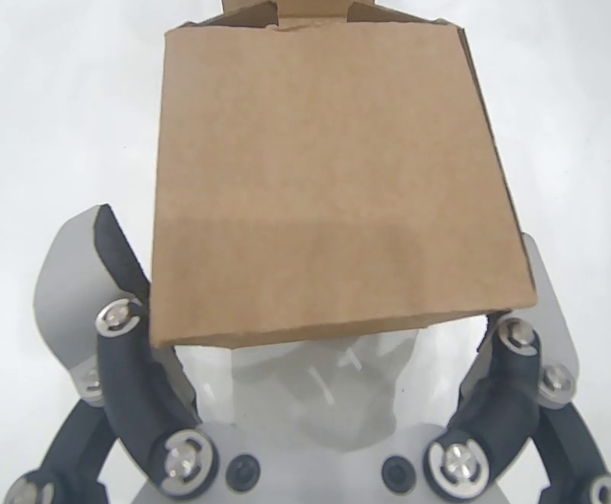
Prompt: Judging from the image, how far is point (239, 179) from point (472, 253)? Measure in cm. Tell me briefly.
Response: The estimated distance from point (472, 253) to point (239, 179) is 5.3 cm.

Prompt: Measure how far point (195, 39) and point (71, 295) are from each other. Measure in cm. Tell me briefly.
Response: Point (71, 295) lies at a distance from point (195, 39) of about 6.9 cm.

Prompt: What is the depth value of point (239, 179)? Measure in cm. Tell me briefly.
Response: The range from the camera to point (239, 179) is 7.9 cm.

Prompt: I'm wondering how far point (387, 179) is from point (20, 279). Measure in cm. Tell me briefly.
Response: As the crow flies, point (20, 279) to point (387, 179) is 16.2 cm.

